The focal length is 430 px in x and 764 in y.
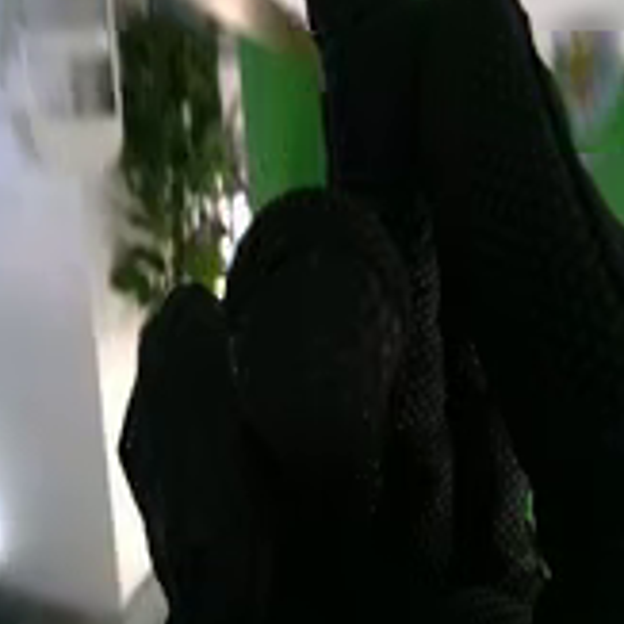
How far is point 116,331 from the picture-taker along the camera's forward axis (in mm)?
2675

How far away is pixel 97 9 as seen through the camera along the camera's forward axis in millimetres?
2330

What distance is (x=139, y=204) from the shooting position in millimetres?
2761

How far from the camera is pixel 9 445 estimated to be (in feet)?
8.904

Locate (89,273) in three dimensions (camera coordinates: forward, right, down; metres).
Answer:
(2.496, -1.212, -0.115)

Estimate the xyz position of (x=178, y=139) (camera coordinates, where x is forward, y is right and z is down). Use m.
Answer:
(2.711, -0.800, -0.583)

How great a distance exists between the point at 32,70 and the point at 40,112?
11.9 centimetres

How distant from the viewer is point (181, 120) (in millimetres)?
2706

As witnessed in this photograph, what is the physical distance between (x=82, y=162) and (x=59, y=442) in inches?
36.79

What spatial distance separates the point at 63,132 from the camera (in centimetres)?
239.4

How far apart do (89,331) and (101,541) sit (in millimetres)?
717

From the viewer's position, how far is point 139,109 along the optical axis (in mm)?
2669

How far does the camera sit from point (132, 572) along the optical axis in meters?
2.764

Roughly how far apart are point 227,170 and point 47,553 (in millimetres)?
1712

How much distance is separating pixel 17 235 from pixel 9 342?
36.5cm

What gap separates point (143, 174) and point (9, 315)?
33.75 inches

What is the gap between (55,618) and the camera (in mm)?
2781

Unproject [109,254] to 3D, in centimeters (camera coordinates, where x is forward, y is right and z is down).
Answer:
(261.3, -116.1, -18.3)
